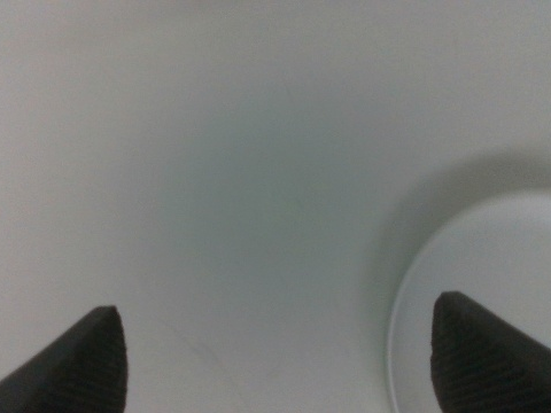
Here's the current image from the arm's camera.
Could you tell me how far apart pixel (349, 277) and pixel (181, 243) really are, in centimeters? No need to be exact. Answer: about 10 centimeters
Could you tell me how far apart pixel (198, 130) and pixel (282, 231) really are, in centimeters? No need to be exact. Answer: about 8 centimeters
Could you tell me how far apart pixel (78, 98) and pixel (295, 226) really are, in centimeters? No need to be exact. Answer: about 15 centimeters
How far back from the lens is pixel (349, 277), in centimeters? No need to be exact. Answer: about 31 centimeters
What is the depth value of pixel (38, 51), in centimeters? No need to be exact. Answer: about 32 centimeters
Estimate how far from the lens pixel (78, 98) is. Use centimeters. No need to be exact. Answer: about 32 centimeters
